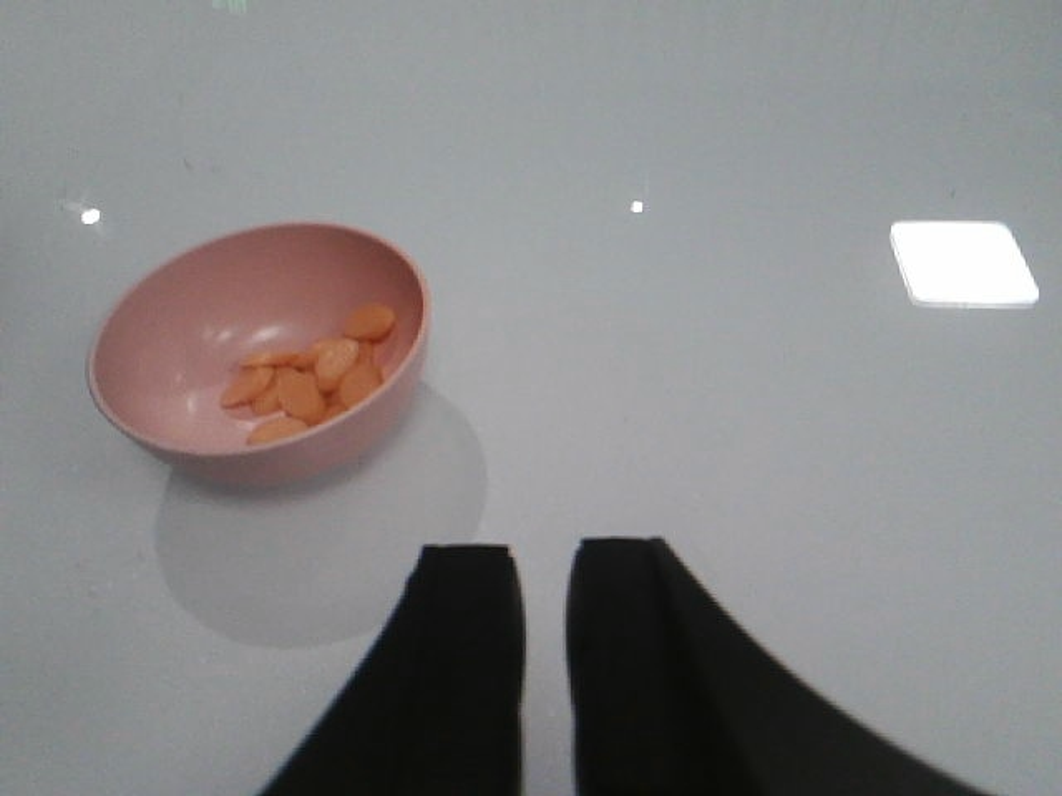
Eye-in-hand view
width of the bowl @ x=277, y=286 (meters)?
approximately 0.128 meters
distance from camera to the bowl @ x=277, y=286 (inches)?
approximately 14.9 inches
